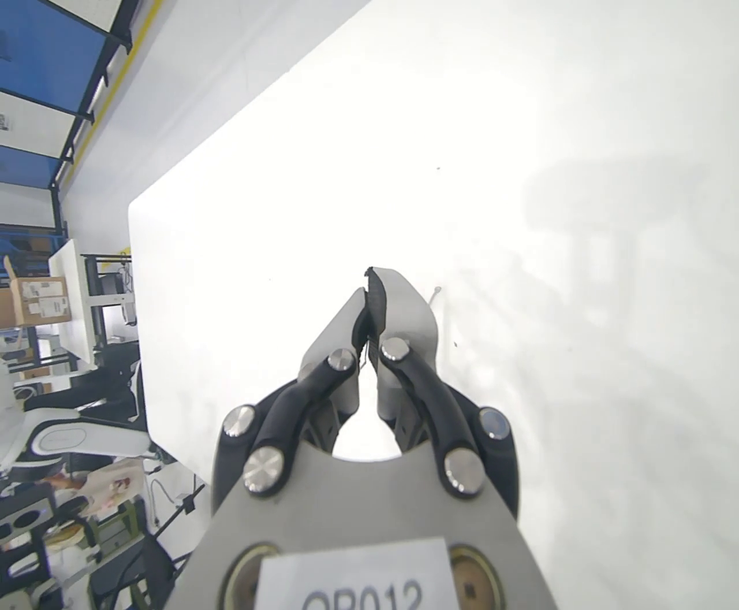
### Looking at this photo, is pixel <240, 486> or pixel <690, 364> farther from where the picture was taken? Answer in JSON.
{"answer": "pixel <690, 364>"}

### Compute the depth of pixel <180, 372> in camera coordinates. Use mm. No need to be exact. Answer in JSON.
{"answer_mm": 489}

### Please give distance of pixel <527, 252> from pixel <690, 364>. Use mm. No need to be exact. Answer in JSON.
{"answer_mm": 95}

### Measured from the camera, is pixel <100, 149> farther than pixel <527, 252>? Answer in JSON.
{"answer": true}

